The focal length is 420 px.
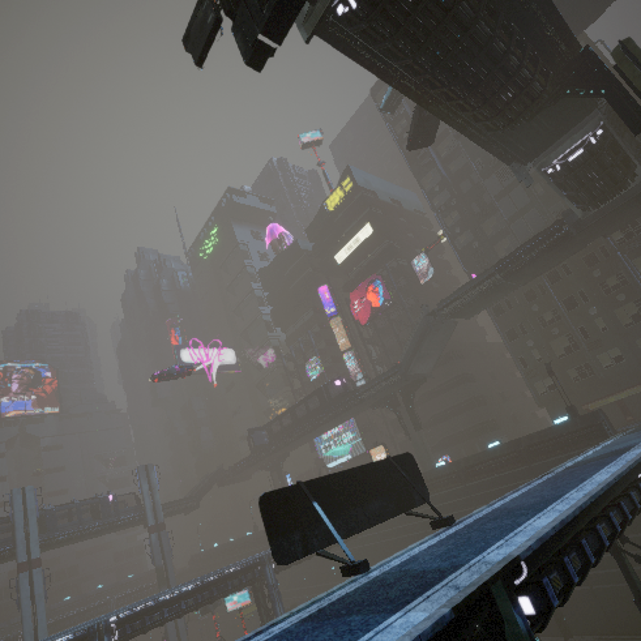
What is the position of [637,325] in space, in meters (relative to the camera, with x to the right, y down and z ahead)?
(27.60, 0.68, 37.32)

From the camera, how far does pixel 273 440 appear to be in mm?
56599

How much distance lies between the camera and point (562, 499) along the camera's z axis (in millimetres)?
11600

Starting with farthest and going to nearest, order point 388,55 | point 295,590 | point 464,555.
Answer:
point 295,590, point 388,55, point 464,555

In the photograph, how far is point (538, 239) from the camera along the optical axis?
3355 cm

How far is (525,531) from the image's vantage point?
29.9 ft

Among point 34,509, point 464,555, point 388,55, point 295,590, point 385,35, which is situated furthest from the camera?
point 295,590

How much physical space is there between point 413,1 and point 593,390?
122 ft

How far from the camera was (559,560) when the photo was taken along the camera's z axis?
9.50 metres

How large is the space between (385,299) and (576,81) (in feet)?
115

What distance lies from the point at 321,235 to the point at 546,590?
62.6 meters

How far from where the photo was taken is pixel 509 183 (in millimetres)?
45031

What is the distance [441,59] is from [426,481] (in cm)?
3394

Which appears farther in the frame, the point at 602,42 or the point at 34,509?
the point at 34,509

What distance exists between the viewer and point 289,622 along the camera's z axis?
8267 millimetres

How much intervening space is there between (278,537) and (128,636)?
2477cm

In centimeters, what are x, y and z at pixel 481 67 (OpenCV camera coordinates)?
(653, -1023, 1830)

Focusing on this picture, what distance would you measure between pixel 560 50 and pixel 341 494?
22.4 m

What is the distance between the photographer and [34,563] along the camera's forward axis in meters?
42.6

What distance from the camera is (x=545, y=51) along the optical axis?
66.8ft

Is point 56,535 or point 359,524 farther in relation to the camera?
point 56,535

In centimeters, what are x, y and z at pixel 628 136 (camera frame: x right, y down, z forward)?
(1868, -1099, 2705)

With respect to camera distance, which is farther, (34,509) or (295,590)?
(295,590)
